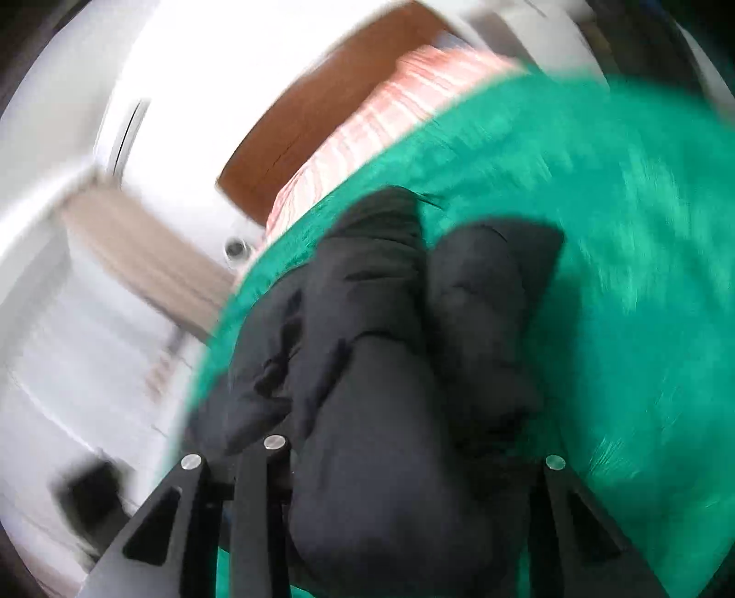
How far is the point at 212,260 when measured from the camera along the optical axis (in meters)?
2.199

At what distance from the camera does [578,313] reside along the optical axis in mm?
153

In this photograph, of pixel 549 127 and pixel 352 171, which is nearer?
pixel 549 127

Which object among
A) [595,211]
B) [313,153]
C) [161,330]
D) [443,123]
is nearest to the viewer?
[595,211]

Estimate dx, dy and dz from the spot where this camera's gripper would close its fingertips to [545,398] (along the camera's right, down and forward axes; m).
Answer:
(0.103, 0.013, 0.014)

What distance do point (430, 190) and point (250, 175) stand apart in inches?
65.74

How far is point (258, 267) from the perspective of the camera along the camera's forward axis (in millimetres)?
1102

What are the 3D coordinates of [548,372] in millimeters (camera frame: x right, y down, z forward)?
(110, 35, 151)

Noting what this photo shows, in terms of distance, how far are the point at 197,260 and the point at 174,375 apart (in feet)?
3.255

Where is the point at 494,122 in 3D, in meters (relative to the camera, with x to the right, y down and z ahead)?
(0.229, -0.364, 0.408)

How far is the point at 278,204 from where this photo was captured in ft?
5.568

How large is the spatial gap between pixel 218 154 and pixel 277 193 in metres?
0.580

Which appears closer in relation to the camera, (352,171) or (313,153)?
(352,171)

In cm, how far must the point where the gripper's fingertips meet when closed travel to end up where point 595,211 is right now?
22.7

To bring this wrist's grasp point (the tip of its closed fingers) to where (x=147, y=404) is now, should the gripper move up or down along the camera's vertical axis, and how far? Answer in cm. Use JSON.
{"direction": "down", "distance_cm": 69.6}

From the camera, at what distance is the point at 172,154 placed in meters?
1.503

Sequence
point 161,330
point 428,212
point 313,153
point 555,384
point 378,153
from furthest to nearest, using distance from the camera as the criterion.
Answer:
point 161,330 → point 313,153 → point 378,153 → point 428,212 → point 555,384

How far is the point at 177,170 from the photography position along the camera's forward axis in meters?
1.604

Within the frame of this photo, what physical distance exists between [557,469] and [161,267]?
2500 mm

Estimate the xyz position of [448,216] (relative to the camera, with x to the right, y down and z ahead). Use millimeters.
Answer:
(92, -122, 328)

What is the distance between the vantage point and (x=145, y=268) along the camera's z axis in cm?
166.3

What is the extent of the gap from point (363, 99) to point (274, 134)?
0.590m

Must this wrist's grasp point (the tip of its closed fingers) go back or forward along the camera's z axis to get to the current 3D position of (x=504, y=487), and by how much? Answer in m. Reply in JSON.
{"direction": "back", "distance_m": 0.072}

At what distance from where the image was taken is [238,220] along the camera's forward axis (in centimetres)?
193.7

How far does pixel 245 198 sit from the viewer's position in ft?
5.644

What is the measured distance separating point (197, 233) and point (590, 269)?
8.493ft

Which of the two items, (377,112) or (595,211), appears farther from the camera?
(377,112)
